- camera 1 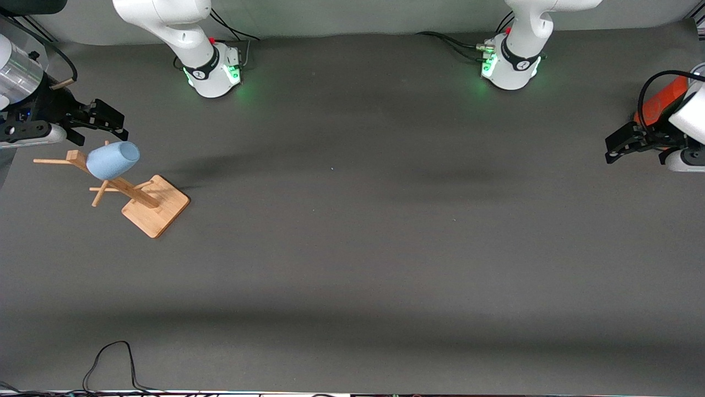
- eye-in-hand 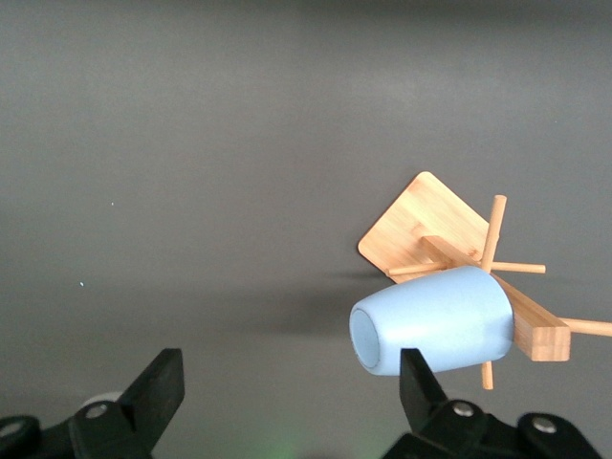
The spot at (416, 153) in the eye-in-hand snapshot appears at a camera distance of 56 centimeters.
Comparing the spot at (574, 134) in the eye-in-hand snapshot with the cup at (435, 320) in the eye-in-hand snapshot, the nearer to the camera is the cup at (435, 320) in the eye-in-hand snapshot.
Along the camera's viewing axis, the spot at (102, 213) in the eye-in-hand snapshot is 60 centimeters out.
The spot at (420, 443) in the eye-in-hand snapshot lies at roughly 8 centimeters from the camera.
